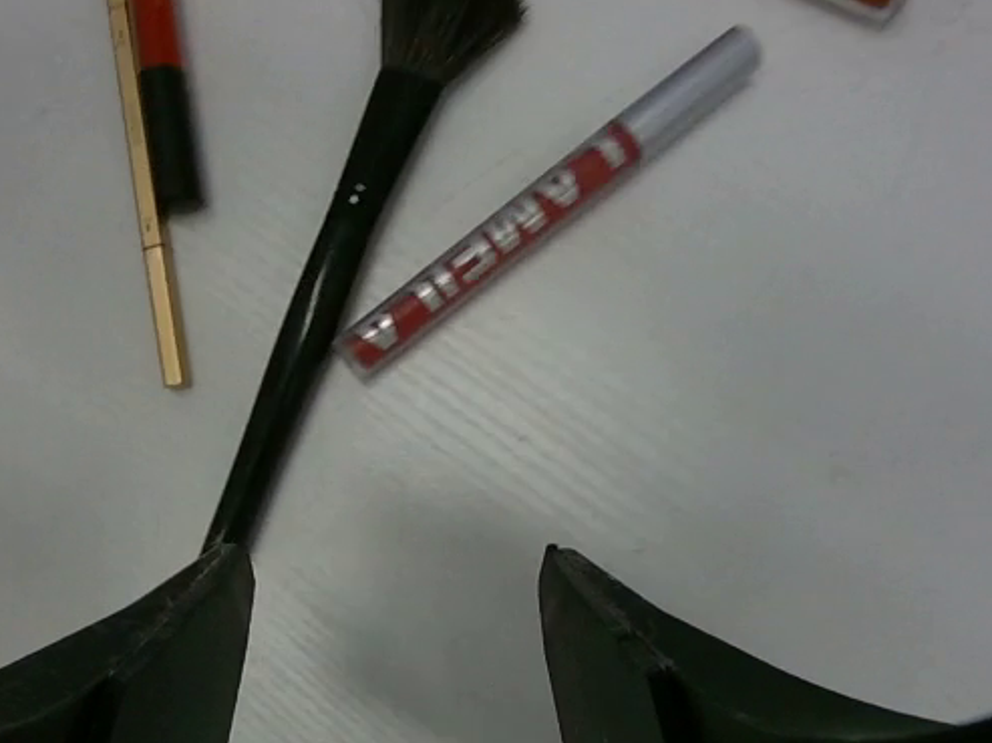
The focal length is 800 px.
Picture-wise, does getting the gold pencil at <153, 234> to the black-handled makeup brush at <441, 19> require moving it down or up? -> up
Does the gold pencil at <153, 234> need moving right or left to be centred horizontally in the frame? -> right
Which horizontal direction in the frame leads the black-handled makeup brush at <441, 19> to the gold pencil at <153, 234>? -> left
